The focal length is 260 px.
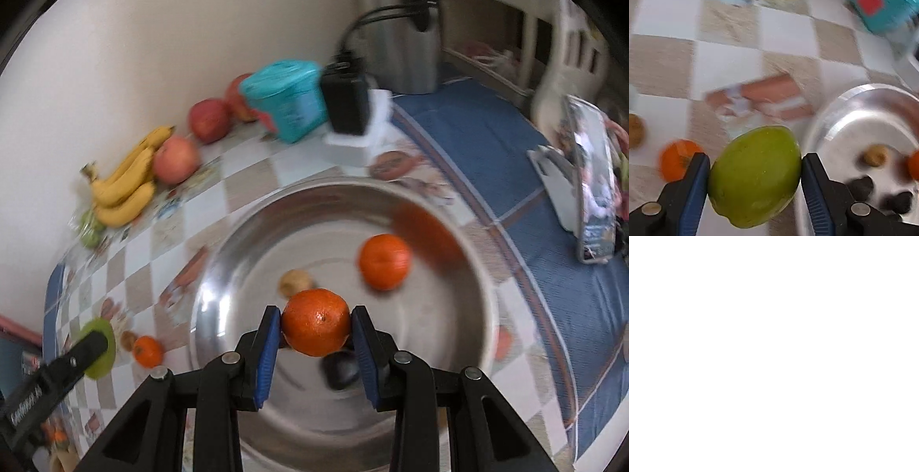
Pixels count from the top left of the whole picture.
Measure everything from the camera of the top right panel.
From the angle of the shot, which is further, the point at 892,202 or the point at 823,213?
the point at 892,202

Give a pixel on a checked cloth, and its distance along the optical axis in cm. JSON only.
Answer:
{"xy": [671, 28], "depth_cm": 23.3}

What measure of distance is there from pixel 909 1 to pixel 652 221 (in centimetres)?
33.7

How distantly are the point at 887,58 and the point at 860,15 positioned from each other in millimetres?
73

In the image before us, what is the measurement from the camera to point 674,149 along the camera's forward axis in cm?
17.4

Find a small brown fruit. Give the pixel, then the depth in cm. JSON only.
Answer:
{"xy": [629, 130], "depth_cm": 17.4}

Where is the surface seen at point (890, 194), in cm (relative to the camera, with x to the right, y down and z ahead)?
(12.8, 8.6, 25.9)

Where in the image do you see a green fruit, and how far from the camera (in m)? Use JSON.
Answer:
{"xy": [755, 182], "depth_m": 0.105}

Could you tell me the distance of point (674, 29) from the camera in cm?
23.4

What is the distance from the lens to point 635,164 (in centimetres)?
18.6

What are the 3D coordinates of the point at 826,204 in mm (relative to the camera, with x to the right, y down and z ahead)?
(19, 31, 88)

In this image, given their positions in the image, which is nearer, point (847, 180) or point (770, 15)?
point (847, 180)

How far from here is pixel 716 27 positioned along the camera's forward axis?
0.826 ft

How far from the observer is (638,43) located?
0.217 meters

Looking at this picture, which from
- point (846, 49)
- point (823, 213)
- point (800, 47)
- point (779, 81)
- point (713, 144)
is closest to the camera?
point (823, 213)

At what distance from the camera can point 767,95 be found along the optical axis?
24.6cm

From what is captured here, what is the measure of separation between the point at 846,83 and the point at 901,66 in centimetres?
10.4

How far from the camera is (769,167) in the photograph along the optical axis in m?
0.108

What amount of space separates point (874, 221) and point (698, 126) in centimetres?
17.1

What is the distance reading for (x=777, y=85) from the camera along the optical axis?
254mm
